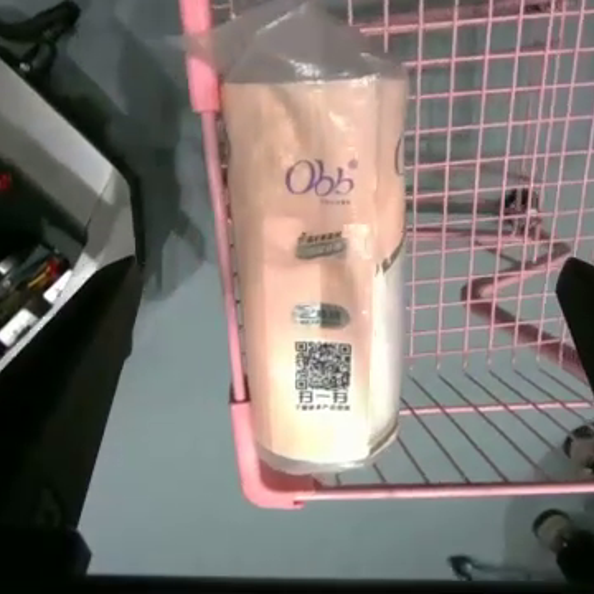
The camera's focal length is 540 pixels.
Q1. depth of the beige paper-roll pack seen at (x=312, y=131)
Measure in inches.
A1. 8.3in

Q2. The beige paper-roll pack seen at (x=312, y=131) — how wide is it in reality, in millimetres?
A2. 75mm

